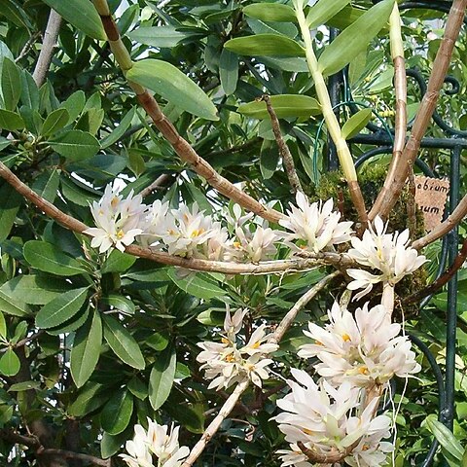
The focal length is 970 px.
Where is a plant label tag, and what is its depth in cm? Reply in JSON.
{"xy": [431, 198], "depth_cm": 128.9}
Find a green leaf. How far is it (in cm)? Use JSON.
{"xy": [173, 87], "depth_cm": 88.3}
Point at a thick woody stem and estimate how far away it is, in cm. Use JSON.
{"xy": [333, 120], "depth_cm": 112.0}
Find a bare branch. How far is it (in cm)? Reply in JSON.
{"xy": [283, 148], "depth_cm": 106.7}
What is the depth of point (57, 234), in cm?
146.0
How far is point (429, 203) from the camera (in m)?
1.289
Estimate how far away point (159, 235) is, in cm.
100.8
